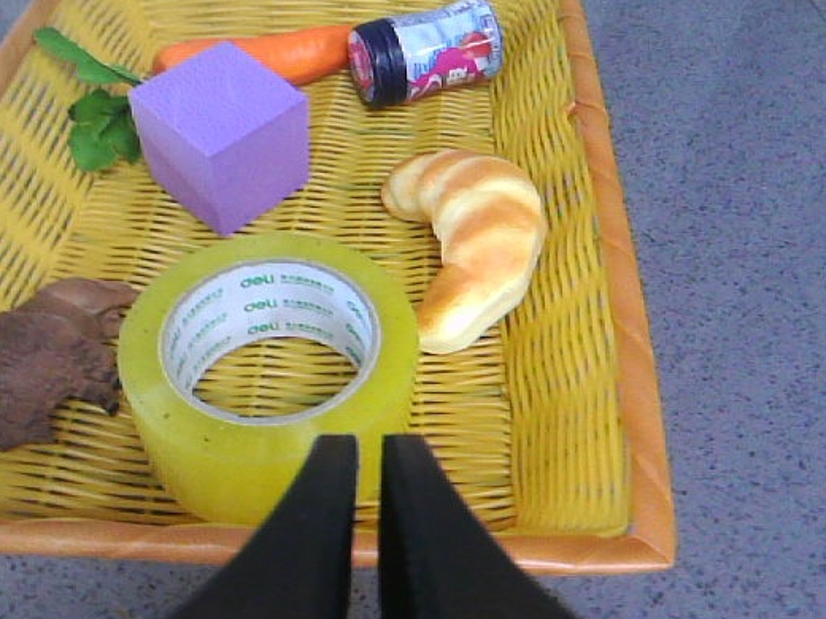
The yellow basket located at (540, 421) is the target; the vertical direction the small bottle located at (410, 56) needs to travel in the image is down.
Taking the small bottle located at (410, 56) as reference, the yellow basket located at (540, 421) appears on the right side in the photo.
the yellow basket located at (540, 421) is the destination; in depth from the camera, the carrot located at (312, 54) goes closer
If the robot picked up the carrot located at (312, 54), it would carry it to the yellow basket located at (540, 421) by moving it to the right in the frame.
To reach the tape located at (240, 292), the small bottle located at (410, 56) would have to move horizontally in the image, toward the left.
Compared with the carrot located at (312, 54), the croissant located at (480, 202) sits to the right in the photo.
If the robot picked up the purple cube located at (223, 126), it would carry it to the yellow basket located at (540, 421) by moving it to the right in the frame.
